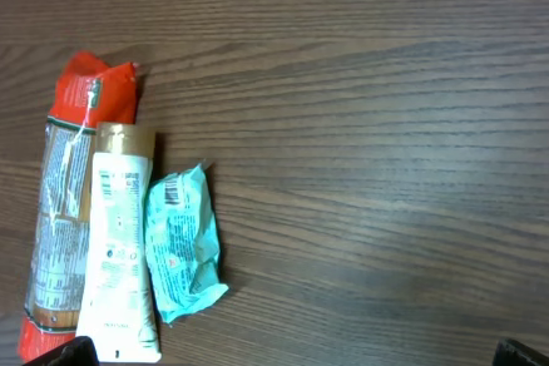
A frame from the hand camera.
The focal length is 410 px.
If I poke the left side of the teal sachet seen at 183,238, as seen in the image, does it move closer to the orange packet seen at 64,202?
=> no
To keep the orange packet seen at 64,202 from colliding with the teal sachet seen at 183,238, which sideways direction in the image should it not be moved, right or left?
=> right
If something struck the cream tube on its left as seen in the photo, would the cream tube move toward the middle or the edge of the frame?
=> the middle
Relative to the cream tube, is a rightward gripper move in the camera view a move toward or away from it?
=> away from
